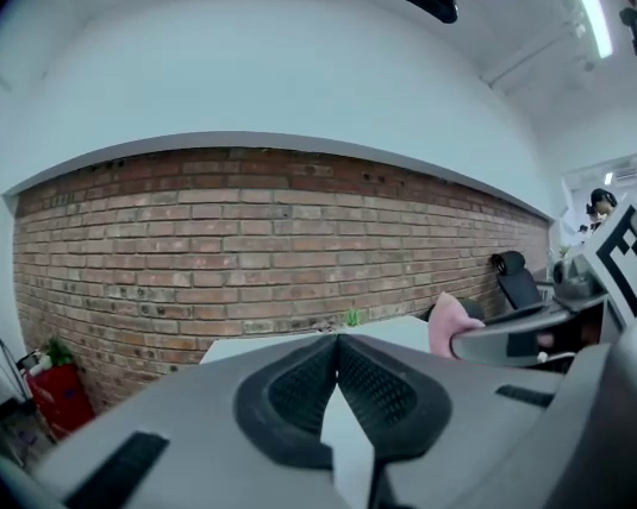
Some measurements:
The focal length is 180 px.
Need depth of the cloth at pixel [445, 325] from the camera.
13.6 cm.
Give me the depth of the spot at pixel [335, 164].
I'd estimate 68.0 cm.
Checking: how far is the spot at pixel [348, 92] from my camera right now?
It's 55.3 cm away.
